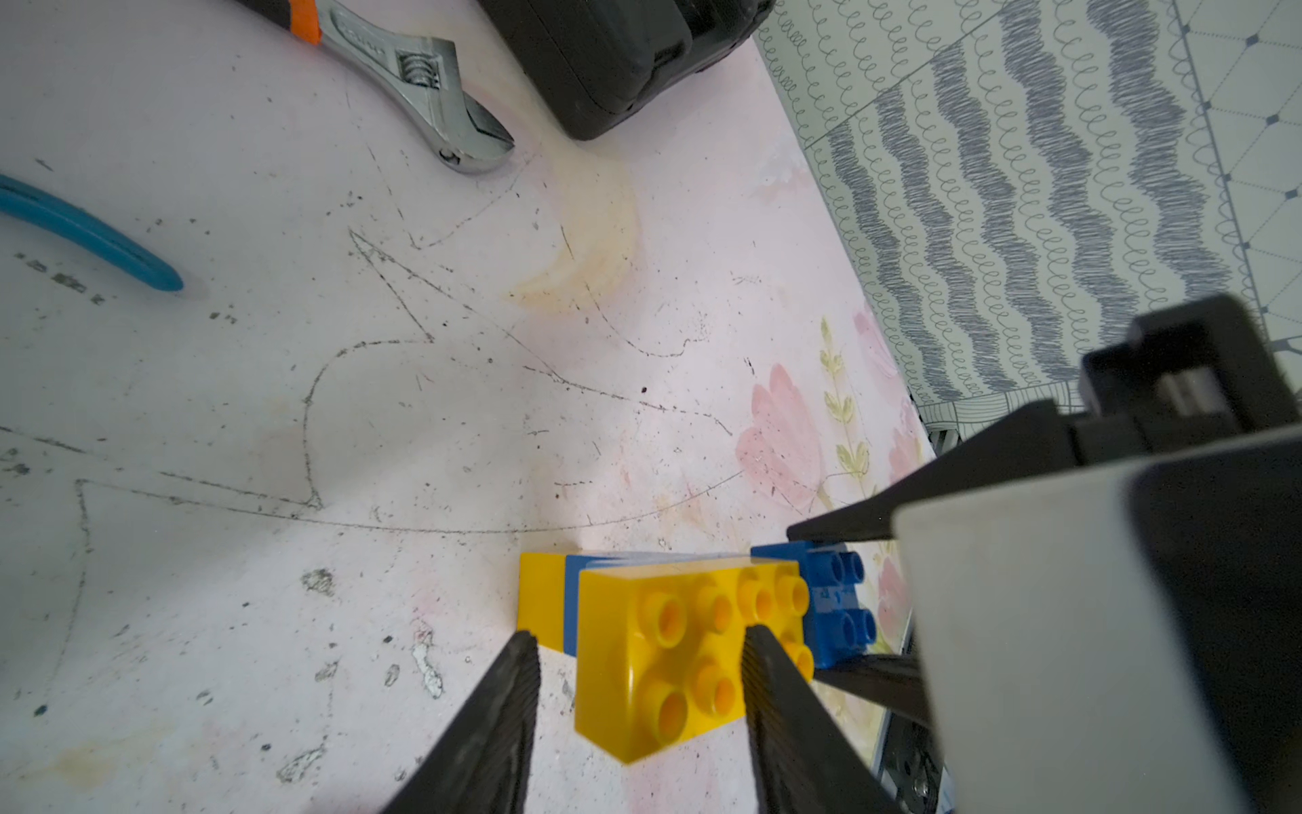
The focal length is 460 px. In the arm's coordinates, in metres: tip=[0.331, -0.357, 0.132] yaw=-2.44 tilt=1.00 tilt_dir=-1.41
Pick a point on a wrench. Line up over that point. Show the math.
Wrench: at (422, 77)
Where the gripper would land: (642, 654)
Offset right in the picture ≈ -0.049 m
Offset up in the picture ≈ 0.210 m
Picture right, in the arm's axes = (cos(yaw), sin(yaw)) = (cos(-2.44), sin(-2.44)) = (-0.764, -0.645)
Picture up, in the arm's axes = (-sin(yaw), cos(yaw)) = (0.645, -0.764)
Move = offset right * picture right + offset up * picture up = -0.049 * (-0.764, -0.645) + 0.210 * (0.645, -0.764) = (0.173, -0.129) m
Goal = tip + move = (0.331, -0.357) + (0.173, -0.129) = (0.504, -0.486) m
Distance to move = sqrt(0.173^2 + (-0.129)^2) = 0.216 m
Already lined up (within 0.02 m)? 0.216 >= 0.02, so no
